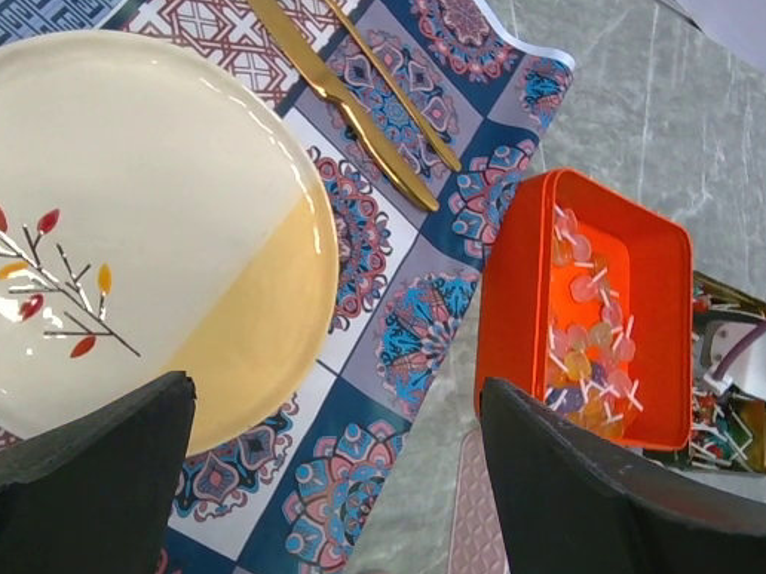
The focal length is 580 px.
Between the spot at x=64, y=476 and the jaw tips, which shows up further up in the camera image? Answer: The jaw tips.
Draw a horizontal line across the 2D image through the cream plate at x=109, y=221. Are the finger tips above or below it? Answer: Below.
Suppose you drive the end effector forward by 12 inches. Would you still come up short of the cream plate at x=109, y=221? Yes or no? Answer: No.
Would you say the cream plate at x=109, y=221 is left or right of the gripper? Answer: left
